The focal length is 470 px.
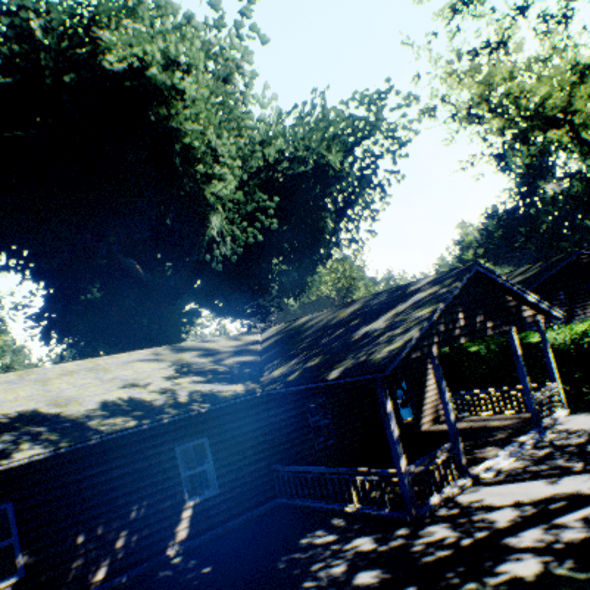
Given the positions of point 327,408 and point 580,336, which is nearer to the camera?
point 327,408

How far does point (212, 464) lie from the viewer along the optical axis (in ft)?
42.8

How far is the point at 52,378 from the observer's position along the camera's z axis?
46.4 ft

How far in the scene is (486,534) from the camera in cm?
938

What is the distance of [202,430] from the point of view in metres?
13.1

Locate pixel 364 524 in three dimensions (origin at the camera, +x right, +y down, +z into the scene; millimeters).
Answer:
(1649, 5583, 11219)

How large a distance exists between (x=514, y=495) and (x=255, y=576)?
247 inches

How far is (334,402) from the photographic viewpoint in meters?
16.9

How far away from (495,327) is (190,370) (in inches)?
393

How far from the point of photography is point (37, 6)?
19056mm

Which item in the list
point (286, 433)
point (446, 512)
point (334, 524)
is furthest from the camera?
point (286, 433)

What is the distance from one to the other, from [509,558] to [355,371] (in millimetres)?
4606

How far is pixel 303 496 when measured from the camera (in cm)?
1411

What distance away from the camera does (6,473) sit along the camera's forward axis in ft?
32.1

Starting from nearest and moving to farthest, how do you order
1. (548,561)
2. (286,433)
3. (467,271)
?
(548,561) < (467,271) < (286,433)

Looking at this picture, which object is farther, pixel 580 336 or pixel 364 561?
pixel 580 336

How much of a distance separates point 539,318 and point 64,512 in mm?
16793

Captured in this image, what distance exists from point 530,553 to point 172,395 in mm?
8943

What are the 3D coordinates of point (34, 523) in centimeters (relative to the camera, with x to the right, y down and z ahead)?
(-574, 503, 987)

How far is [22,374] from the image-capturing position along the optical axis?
1459cm

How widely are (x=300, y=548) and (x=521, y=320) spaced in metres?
11.2

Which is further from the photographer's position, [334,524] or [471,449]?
[471,449]

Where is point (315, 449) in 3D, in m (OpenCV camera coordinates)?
(0.66, 5.26, 15.72)
